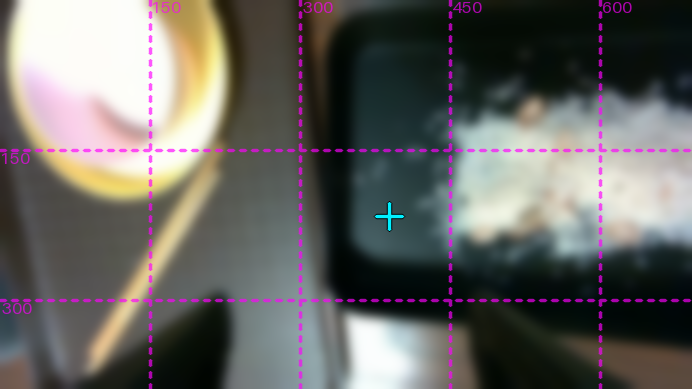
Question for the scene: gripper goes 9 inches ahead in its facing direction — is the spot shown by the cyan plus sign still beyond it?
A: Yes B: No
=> B: No
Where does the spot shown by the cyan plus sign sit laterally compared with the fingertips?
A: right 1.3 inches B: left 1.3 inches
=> A: right 1.3 inches
